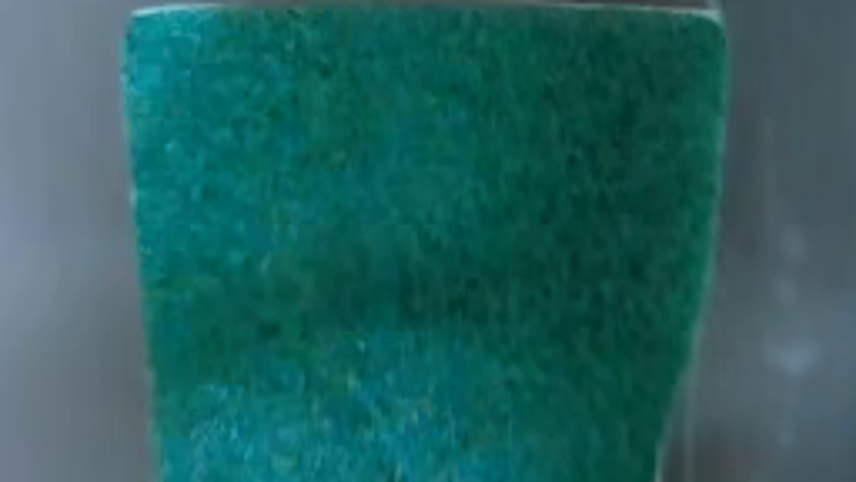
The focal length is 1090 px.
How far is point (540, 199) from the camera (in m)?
0.104
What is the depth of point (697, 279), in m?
0.106
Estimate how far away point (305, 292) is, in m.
0.108
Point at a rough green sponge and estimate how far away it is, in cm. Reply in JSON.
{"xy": [422, 169], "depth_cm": 10.4}
